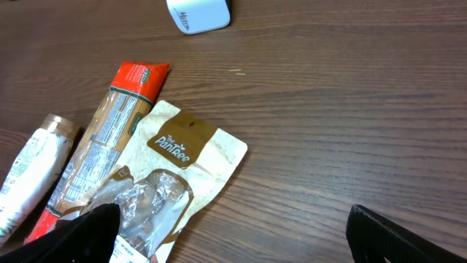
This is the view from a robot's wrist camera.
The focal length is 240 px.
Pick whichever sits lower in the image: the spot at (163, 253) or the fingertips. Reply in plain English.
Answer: The spot at (163, 253) is lower in the image.
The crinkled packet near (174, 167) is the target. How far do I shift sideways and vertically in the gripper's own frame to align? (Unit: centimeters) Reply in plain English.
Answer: Move the gripper 6.9 cm left and 8.5 cm down.
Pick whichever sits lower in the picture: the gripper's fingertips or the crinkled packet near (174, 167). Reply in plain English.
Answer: The gripper's fingertips are lower in the picture.
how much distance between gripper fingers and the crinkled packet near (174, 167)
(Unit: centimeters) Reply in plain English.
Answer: Roughly 19.7 cm.
